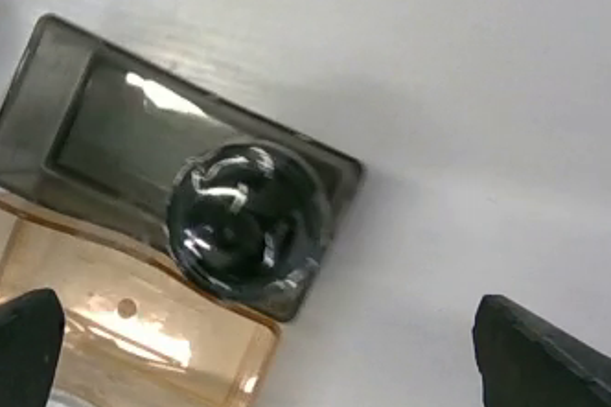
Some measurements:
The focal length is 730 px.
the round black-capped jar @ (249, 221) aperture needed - 0.062 m
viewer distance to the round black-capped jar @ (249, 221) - 0.269 m
